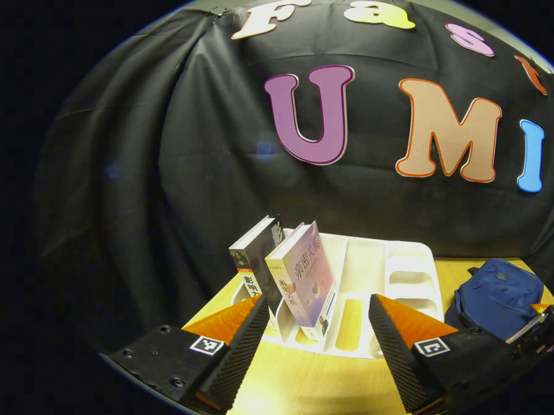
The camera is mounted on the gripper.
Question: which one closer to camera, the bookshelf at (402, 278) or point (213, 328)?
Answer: Point (213, 328).

